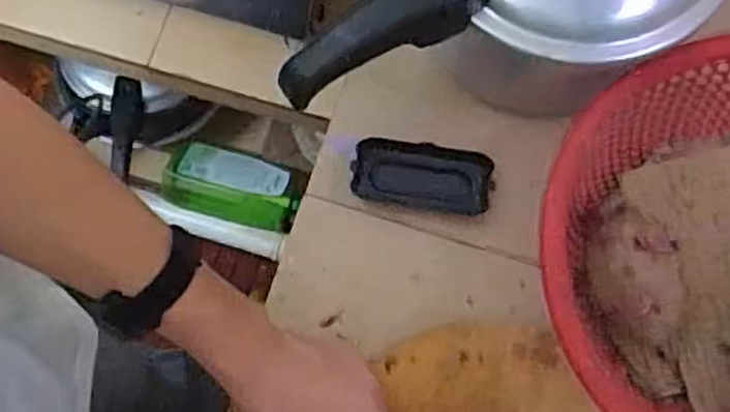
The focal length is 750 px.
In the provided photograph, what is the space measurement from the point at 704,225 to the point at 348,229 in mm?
281

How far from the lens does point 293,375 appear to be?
0.473 meters

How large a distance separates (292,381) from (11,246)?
0.182m

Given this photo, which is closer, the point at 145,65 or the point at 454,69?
the point at 454,69

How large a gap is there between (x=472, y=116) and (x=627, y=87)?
0.137 metres

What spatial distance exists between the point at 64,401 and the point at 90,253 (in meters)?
0.170

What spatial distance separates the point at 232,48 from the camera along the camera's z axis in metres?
0.759

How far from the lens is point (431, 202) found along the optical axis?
1.992 ft

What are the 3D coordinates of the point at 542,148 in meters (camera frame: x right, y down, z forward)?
(0.145, -0.047, 0.615)

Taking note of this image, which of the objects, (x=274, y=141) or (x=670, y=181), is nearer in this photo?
(x=670, y=181)

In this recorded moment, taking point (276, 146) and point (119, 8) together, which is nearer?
point (119, 8)

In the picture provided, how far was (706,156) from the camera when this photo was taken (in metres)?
0.603

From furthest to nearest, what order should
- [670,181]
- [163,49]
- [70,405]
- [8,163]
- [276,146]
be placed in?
1. [276,146]
2. [163,49]
3. [670,181]
4. [70,405]
5. [8,163]

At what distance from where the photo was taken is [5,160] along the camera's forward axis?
0.354m

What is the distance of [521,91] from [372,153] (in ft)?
0.442

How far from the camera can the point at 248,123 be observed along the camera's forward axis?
4.292ft

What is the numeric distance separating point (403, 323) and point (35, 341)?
0.874ft

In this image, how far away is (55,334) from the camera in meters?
0.519

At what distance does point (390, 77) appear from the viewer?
63.9cm

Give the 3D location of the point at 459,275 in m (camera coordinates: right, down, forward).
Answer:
(0.075, 0.056, 0.599)

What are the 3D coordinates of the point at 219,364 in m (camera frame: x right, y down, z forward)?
(-0.089, 0.097, 0.458)

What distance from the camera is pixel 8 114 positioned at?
0.359 meters

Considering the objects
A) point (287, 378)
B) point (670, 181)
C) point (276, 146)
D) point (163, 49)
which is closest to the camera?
point (287, 378)
